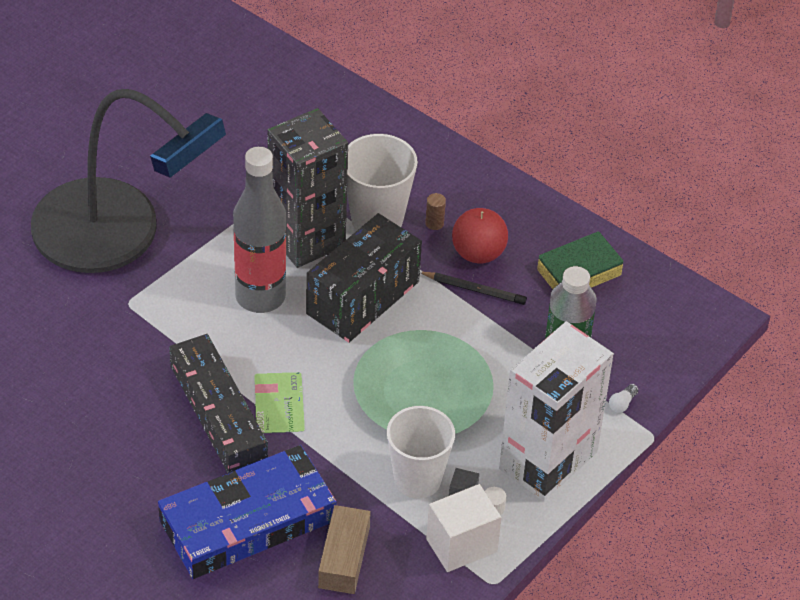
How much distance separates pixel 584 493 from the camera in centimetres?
263.1

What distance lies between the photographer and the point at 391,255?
2755 millimetres

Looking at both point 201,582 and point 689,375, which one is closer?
point 201,582

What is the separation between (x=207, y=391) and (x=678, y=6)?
1.820 meters

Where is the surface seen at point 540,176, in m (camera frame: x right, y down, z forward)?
(0.232, -0.204, 3.924)

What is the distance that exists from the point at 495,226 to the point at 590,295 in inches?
7.10

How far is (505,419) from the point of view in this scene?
2.580 m

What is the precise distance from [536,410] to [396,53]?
167.9 cm

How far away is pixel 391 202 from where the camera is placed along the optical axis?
2.816 metres

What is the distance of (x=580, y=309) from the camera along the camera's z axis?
2.686m

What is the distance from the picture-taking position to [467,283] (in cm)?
281.7

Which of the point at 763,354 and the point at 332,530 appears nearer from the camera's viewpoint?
the point at 332,530

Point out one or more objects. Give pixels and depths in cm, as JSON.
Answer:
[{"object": "box", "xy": [246, 511], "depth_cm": 255.2}, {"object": "sponge", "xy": [582, 256], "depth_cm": 283.0}]

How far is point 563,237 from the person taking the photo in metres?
2.886

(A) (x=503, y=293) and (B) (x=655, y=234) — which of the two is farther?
(B) (x=655, y=234)

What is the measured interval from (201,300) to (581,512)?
0.525 m

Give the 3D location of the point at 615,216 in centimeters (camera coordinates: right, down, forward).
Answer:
(35.1, -13.6, 387.1)

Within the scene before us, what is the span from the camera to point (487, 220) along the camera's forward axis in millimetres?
2816
